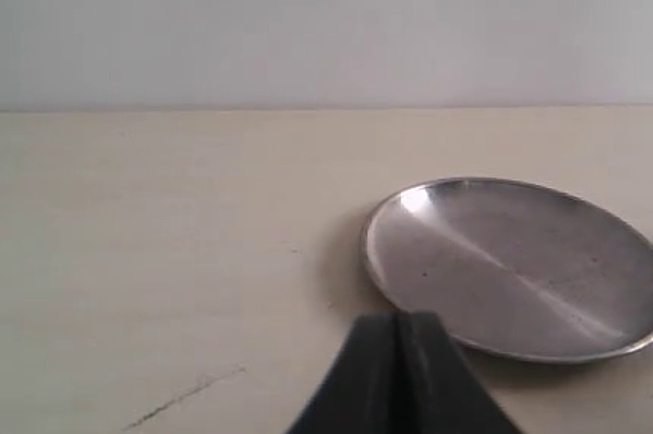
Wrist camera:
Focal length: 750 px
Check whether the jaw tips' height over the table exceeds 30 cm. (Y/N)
N
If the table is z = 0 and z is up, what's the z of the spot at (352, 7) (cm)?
9.8
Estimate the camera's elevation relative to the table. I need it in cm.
28.5
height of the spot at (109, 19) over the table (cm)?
8.3
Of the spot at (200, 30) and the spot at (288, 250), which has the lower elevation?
spot at (288, 250)
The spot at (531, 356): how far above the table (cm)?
1.5
